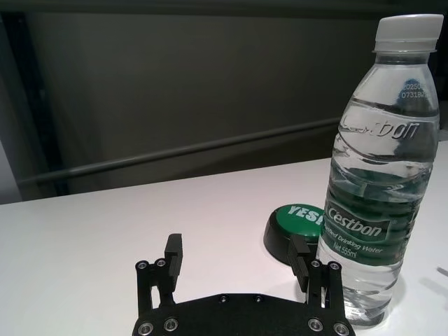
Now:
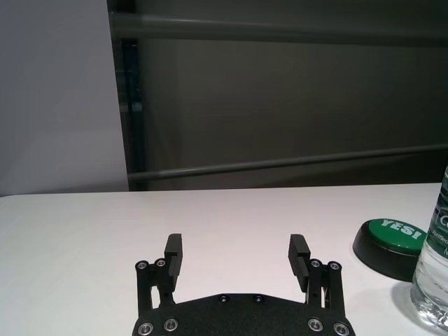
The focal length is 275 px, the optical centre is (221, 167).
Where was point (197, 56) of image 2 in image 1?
[105, 33]
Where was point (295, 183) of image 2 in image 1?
[229, 164]
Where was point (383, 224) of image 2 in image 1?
[289, 212]
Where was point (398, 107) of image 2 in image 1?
[321, 81]
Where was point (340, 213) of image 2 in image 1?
[257, 199]
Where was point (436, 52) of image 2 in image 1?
[351, 27]
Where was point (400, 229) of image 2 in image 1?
[305, 215]
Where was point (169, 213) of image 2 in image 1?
[66, 222]
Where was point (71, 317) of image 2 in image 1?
out of view
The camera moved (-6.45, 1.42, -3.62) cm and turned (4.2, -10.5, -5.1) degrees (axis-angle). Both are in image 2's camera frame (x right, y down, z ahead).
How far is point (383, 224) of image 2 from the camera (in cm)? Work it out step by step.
In image 1: (289, 212)
Lens distortion: small
With the camera's turn undone = (289, 212) rotated by (-4.2, 10.5, 5.1) degrees = (342, 245)
Shift in x = 342 - 383 = -41 px
Pixels from centre = 342 - 221 = 121 px
Depth = (focal length * move right - pixels from centre * move ahead) / shift = (275 * (-6.45) - 121 * (-3.62)) / (-41) = (-1773.75 - (-438.02)) / (-41) = -1335.73 / (-41) = 32.6 cm
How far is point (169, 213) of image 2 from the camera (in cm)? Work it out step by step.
In image 1: (66, 222)
Lens distortion: small
With the camera's turn undone = (66, 222) rotated by (-4.2, 10.5, 5.1) degrees = (120, 227)
Shift in x = 120 - 169 = -49 px
Pixels from centre = 120 - 221 = -101 px
Depth = (focal length * move right - pixels from centre * move ahead) / shift = (275 * (-6.45) - (-101) * (-3.62)) / (-49) = (-1773.75 - 365.62) / (-49) = -2139.37 / (-49) = 43.7 cm
